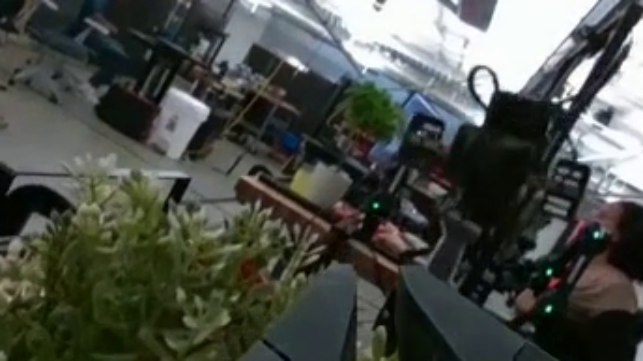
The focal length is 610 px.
<question>The surface at 217,83 — depth?
[a] 4.73 m
[b] 7.91 m
[c] 13.23 m</question>
<answer>a</answer>
<question>Of the two, the surface at 443,154 and the surface at 376,57, which one is farther back?
[a] the surface at 376,57
[b] the surface at 443,154</question>
<answer>a</answer>
<question>distance camera the surface at 245,85
[a] 3.34 m
[b] 1.68 m
[c] 4.69 m
[d] 2.37 m</question>
<answer>c</answer>
<question>Is the surface at 636,165 further away from the camera than the surface at 442,322?
[a] Yes
[b] No</question>
<answer>a</answer>
